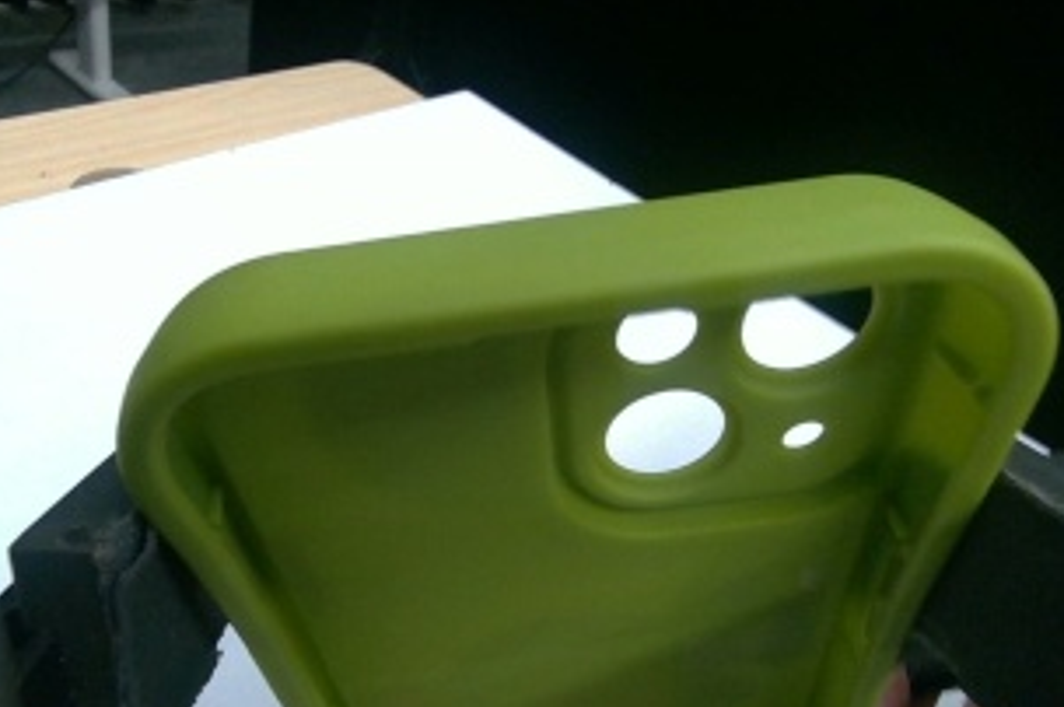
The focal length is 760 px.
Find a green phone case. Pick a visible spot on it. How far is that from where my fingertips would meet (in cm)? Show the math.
Where the fingertips would meet: pixel (558, 435), depth ≈ 11.4 cm
Green phone case: pixel (575, 544), depth ≈ 8.4 cm
Forward = object depth − fingertip depth = 8.4 − 11.4 = -3.0 cm
Right of the fingertips ≈ -0.1 cm
Down from the fingertips ≈ 1.0 cm
Total distance = √(forward² + right² + down²) = √((-3.0)² + (-0.1)² + 1.0²) = 3.2 cm
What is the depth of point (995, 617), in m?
0.075
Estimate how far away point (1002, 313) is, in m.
0.063
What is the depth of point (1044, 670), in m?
0.069
